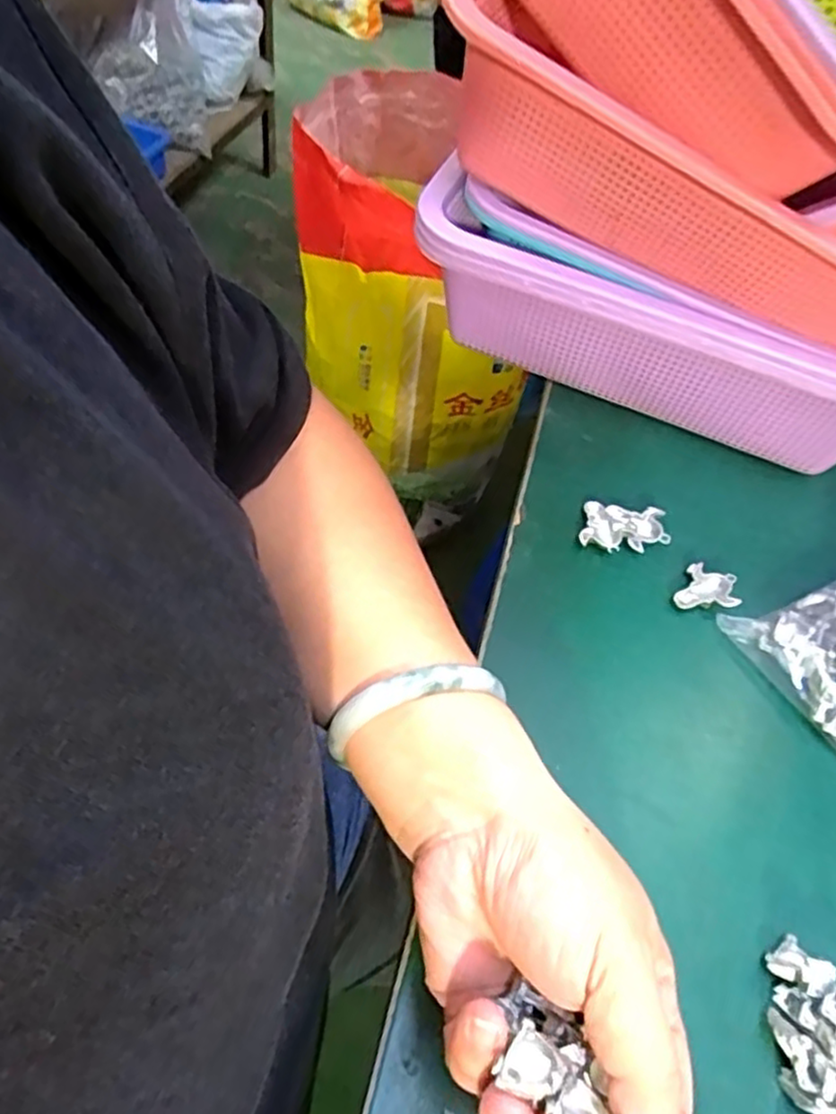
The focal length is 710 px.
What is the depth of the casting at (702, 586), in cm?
36.4
